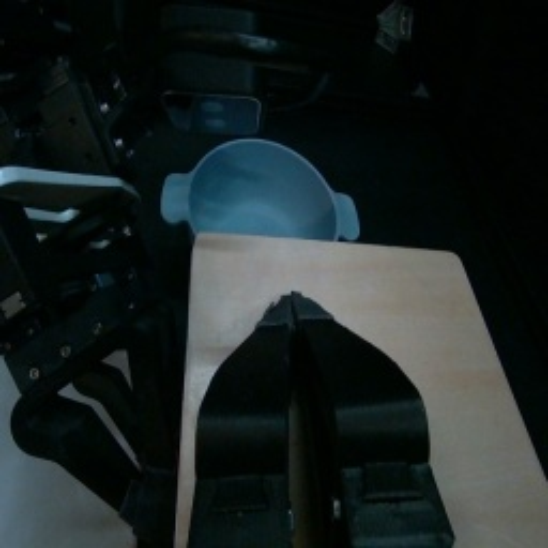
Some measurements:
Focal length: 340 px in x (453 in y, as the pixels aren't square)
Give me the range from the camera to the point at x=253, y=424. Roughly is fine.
7 centimeters
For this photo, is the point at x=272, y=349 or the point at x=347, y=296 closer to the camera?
the point at x=272, y=349
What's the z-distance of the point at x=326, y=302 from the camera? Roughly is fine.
17 centimeters
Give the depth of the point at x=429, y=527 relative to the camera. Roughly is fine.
6 centimeters
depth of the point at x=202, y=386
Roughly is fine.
13 centimeters
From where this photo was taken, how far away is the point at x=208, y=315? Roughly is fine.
15 centimeters
